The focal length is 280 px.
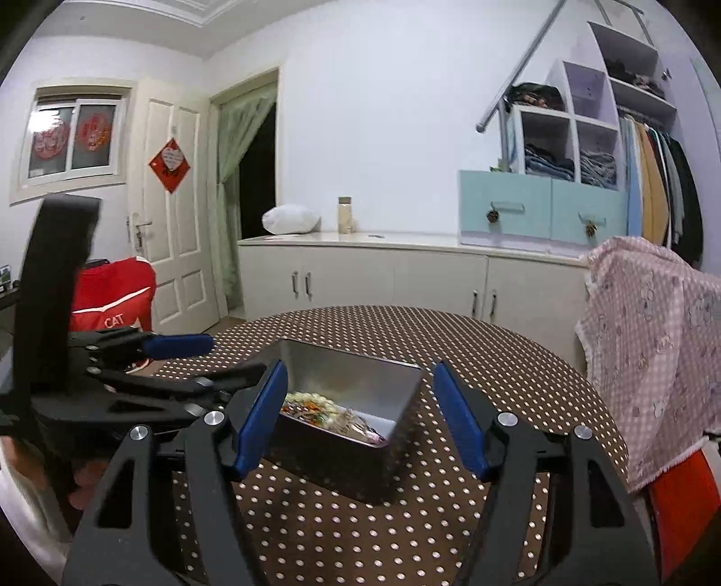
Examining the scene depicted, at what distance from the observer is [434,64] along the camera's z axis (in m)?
1.076

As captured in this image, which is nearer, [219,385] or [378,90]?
[219,385]

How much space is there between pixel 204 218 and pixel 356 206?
133.8cm

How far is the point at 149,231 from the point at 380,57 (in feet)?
5.822

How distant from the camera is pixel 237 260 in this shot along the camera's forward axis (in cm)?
242.0

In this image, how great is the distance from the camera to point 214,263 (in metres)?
2.134

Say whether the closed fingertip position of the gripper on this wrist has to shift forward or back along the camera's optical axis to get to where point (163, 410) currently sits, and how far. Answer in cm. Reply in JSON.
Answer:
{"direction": "back", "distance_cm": 4.7}

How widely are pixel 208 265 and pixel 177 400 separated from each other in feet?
7.626

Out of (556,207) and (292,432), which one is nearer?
(292,432)

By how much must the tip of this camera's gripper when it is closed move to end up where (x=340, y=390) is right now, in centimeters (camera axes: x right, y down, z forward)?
(-1.8, 5.2, 11.9)

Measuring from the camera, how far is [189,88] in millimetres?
1520

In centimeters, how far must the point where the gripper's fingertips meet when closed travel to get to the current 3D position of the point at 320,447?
6.4

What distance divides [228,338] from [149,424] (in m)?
0.354

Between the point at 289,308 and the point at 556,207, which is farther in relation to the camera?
the point at 289,308

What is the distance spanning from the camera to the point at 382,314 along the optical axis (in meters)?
0.502

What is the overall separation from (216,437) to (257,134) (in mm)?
2435

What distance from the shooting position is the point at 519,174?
0.836m

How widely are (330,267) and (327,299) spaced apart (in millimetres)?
139

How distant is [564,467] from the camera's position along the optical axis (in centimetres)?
5.0

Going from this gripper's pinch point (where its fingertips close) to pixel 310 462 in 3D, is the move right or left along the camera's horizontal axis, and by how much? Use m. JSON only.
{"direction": "left", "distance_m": 0.034}

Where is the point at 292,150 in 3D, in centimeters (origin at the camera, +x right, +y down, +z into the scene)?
(-41.9, -89.9, 154.2)

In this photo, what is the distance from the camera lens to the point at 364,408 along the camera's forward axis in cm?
24.1

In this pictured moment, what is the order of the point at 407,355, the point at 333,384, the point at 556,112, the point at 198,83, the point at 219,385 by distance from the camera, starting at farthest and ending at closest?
the point at 198,83
the point at 556,112
the point at 407,355
the point at 333,384
the point at 219,385

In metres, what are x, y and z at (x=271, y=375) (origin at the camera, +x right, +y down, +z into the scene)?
(-0.034, 0.031, 0.100)

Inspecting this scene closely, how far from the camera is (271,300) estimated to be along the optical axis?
129.4cm

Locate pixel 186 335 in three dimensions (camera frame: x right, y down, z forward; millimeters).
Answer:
(-130, 31, 180)

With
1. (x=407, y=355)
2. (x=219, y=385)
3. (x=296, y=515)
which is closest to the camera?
(x=219, y=385)
